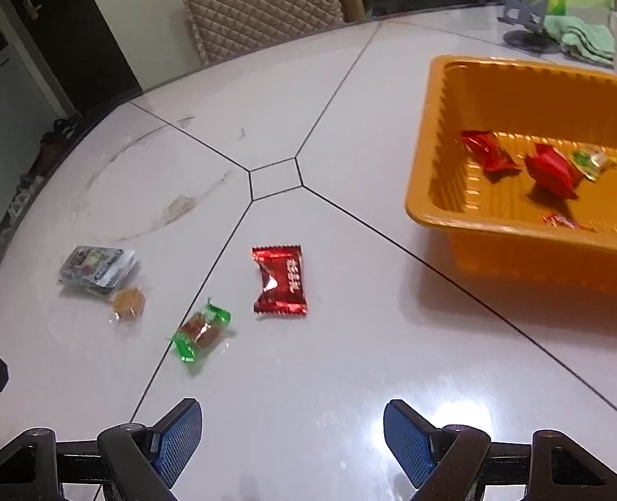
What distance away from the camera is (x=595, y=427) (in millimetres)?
174

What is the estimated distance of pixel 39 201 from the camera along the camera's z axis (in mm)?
501

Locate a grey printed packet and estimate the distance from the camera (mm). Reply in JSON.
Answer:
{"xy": [94, 266], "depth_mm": 324}

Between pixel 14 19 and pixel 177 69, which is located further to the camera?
pixel 14 19

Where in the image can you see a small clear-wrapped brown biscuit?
(127, 304)

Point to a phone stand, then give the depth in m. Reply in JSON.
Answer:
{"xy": [527, 11], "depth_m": 0.425}

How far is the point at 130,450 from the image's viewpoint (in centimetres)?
7.5

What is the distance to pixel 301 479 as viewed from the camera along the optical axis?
0.654ft

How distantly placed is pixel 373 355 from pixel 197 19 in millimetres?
1152

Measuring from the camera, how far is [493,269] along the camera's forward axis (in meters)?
0.25

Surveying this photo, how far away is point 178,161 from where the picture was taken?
1.448 feet

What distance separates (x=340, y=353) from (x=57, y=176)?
0.51 m

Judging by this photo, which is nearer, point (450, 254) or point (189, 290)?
point (450, 254)

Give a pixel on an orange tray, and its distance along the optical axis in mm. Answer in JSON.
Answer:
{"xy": [474, 81], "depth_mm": 325}

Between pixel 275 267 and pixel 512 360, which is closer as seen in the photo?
pixel 512 360

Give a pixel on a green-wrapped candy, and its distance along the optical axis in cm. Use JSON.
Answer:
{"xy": [202, 336], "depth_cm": 25.9}

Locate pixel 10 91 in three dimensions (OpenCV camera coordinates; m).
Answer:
(-1.955, -1.147, 2.159)

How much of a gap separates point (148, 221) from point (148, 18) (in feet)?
4.01

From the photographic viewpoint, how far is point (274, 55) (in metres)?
0.59

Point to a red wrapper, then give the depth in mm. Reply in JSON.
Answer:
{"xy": [280, 281], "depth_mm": 275}

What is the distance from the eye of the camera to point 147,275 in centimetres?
33.2

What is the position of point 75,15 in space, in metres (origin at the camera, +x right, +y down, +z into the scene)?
(-1.578, -1.711, 2.277)

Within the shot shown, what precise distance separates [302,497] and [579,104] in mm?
367
